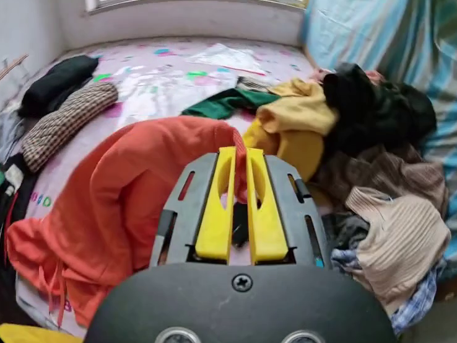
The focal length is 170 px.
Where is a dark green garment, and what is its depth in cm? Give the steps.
Position in the image: (221, 105)
Opposite edges: (181, 113), (272, 94)
Span in pixels = √((272 - 181)² + (113 - 94)²) = 93 px
Actual span ≈ 50.0 cm
Depth = focal length · actual span / span in pixels = 170 · 50.0 / 93 = 91.4 cm
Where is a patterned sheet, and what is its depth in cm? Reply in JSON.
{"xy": [160, 79], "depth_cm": 110.6}
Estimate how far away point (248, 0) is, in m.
1.598
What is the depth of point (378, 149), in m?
0.580
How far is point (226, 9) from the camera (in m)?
1.681
